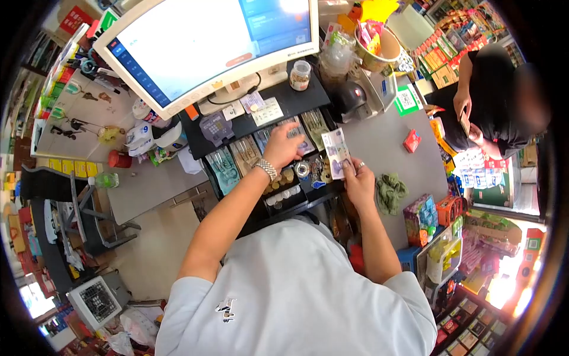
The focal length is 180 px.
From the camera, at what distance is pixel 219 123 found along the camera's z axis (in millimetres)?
411

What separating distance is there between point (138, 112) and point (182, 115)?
0.450ft

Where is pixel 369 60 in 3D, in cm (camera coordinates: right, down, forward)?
(28.3, -34.9, 39.9)

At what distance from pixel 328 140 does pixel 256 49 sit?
29.4 cm

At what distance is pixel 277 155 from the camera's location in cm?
38.4

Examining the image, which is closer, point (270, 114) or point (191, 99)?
point (191, 99)

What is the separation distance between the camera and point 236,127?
1.507 feet

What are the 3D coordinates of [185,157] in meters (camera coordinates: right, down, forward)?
(-0.296, -0.073, 0.563)

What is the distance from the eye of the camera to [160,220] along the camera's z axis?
121.1cm

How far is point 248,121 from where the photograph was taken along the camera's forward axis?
45.6 centimetres

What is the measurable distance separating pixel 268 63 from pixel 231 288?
424 millimetres

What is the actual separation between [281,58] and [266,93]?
0.459 feet

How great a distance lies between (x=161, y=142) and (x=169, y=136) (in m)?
0.04

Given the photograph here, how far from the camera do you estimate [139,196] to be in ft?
2.00

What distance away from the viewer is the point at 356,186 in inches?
15.06

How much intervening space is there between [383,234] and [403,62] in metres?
0.66

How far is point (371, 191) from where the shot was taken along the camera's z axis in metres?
0.37

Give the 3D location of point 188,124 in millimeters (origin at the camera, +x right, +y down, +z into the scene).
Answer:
(-237, -150, 453)

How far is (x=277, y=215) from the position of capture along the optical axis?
0.53 meters
